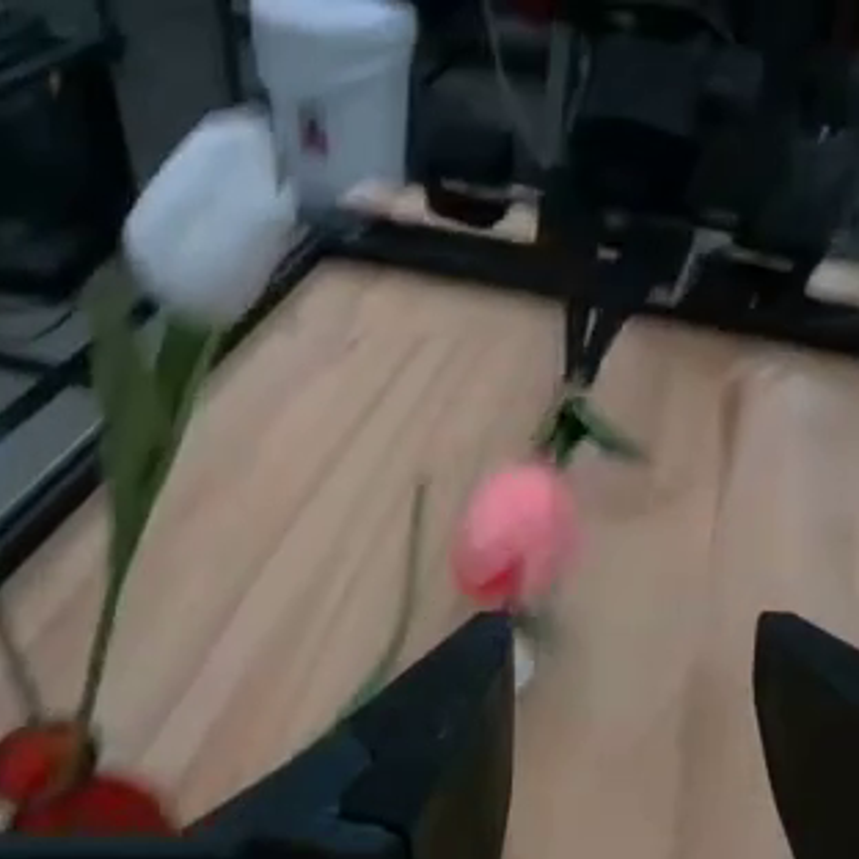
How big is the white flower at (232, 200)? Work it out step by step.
Physical size ≈ 4.5 cm
Edge pixels: (160, 298), (274, 146)
Size in the image = √((274 − 160)² + (298 − 146)²) = 190 px
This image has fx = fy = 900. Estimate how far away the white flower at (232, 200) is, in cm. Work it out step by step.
Distance from the camera = focal length × physical size / size in the image = 900 × 4.5 / 190 = 21.3 cm
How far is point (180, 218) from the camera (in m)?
0.207
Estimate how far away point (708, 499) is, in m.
0.613
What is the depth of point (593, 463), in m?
0.631
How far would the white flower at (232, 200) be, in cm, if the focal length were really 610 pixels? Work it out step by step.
Distance from the camera = focal length × physical size / size in the image = 610 × 4.5 / 190 = 14.4 cm
